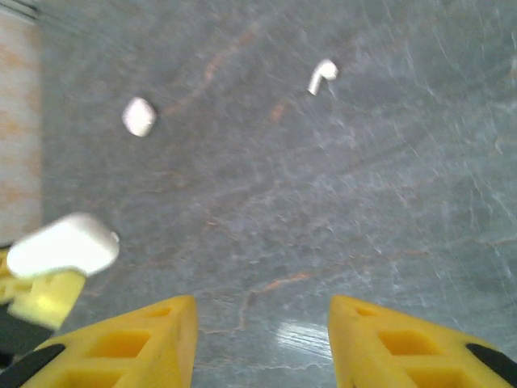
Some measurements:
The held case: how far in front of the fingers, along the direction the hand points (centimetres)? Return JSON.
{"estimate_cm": 9.0}
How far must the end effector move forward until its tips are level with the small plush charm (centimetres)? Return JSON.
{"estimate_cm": null}
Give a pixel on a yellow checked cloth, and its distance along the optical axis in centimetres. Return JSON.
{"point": null, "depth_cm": null}
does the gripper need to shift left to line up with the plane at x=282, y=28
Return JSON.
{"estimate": null}
